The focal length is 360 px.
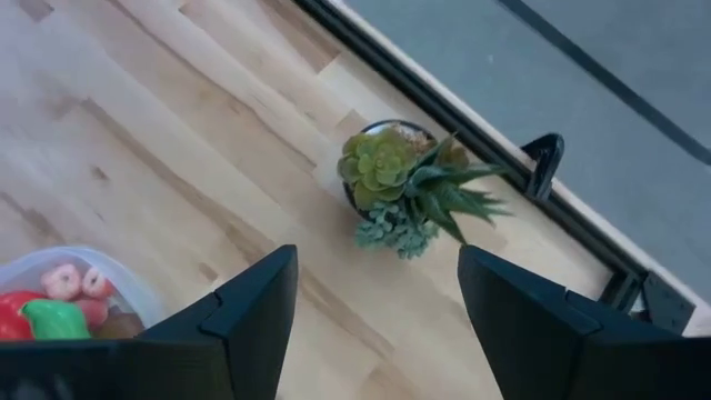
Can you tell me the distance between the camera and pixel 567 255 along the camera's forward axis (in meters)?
0.399

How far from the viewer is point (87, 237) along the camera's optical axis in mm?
342

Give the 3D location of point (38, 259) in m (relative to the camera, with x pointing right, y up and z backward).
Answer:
(-0.256, -0.050, -0.291)

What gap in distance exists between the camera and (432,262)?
382 mm

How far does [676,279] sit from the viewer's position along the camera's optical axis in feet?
1.308

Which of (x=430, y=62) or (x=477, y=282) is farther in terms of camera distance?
(x=430, y=62)

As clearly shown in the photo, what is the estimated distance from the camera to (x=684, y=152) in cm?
155.9

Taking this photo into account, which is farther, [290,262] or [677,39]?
[677,39]

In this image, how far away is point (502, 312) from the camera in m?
0.083

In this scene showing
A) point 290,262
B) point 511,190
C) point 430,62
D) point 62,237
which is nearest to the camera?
point 290,262

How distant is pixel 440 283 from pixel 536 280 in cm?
31.0

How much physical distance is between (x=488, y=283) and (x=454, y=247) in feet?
1.019

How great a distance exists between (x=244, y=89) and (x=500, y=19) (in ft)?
5.119

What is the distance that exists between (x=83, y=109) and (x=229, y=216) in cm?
18.5

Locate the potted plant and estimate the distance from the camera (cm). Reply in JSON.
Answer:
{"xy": [411, 188], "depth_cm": 29.6}

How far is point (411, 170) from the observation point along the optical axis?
31.4 centimetres

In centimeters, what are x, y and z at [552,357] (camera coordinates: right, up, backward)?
(3.7, -3.0, -6.7)

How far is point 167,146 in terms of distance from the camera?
37.0 cm
